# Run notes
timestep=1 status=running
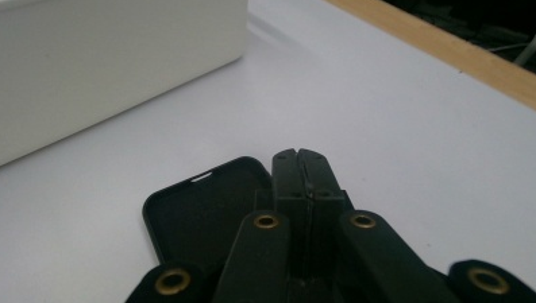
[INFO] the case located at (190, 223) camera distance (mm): 175
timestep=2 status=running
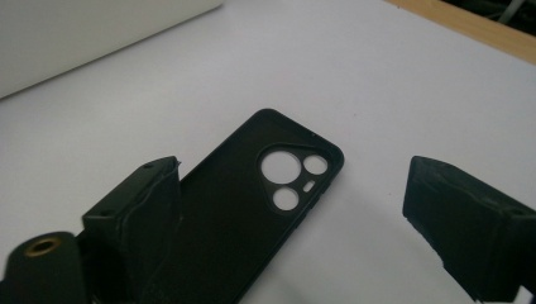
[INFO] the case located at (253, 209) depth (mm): 181
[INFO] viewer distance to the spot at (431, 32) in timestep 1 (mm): 357
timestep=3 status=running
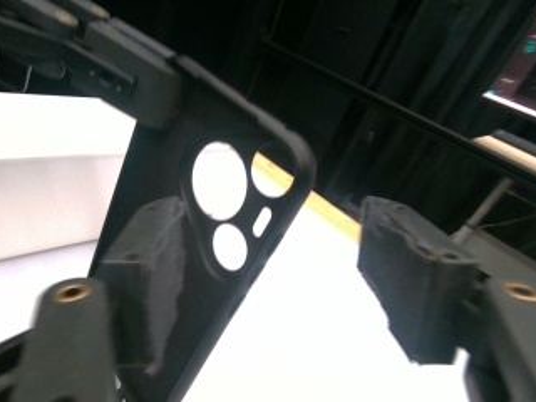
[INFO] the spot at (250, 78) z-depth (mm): 1477
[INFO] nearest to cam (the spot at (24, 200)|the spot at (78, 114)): spot at (24, 200)
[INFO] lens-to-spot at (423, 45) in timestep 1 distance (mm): 336
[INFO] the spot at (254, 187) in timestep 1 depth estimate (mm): 192
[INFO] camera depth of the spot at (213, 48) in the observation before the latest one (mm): 281
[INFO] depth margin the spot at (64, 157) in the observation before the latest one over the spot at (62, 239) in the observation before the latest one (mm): 144
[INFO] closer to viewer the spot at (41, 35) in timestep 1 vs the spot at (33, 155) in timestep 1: spot at (41, 35) in timestep 1
